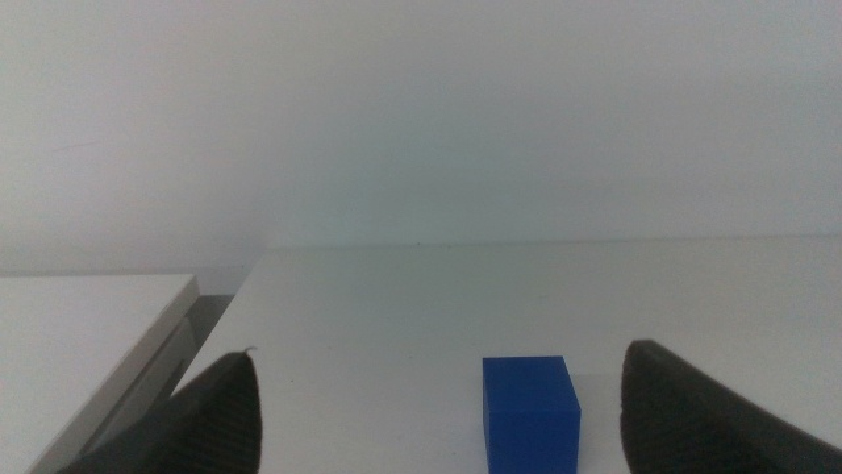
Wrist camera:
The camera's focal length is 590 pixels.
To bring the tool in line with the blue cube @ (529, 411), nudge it right.
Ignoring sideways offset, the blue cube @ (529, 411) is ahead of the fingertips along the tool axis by 6 inches.
